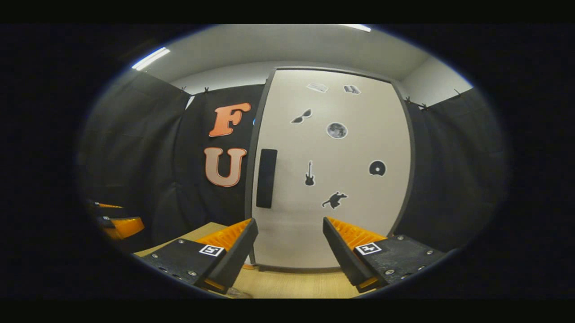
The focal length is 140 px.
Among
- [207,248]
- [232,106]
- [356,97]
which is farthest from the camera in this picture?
[232,106]

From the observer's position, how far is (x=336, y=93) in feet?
0.840

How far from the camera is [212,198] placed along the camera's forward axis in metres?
0.848

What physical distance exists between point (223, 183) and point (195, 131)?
50.1 centimetres

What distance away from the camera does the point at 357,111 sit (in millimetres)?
254

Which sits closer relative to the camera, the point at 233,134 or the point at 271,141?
the point at 271,141

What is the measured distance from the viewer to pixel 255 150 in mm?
278

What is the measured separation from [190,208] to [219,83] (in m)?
1.255

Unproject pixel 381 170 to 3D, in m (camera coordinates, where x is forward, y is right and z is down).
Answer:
(0.257, 0.216, -0.004)

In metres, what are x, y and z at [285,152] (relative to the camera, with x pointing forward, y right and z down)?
(0.275, -0.005, -0.045)

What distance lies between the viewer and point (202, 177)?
0.837m

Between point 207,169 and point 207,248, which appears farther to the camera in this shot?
point 207,169

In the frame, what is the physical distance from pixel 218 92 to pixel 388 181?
1203mm

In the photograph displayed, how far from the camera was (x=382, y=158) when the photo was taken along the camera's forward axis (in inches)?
10.02

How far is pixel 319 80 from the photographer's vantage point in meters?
0.257

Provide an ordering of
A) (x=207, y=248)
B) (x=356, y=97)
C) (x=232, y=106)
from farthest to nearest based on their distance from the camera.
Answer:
(x=232, y=106), (x=356, y=97), (x=207, y=248)

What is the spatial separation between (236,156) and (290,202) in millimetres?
664

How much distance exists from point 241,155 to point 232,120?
28.4cm

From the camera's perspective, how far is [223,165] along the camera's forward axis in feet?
2.719

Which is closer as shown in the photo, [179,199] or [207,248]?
[207,248]

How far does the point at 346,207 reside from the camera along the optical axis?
270 millimetres

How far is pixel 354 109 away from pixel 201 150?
0.958m

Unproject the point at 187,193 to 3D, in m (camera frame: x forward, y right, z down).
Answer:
(0.835, -0.796, 0.188)
